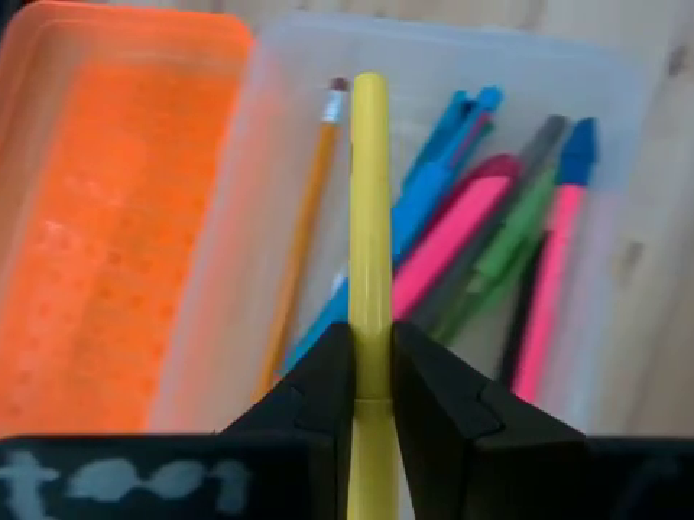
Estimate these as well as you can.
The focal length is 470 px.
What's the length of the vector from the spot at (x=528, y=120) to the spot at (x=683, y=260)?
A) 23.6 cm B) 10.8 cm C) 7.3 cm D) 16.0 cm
C) 7.3 cm
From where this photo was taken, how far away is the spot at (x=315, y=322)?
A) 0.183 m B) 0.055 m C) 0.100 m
A) 0.183 m
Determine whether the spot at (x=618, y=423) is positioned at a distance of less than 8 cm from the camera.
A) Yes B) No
B) No
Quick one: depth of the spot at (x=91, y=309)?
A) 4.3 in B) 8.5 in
B) 8.5 in
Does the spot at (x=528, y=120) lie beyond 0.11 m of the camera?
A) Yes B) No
A) Yes
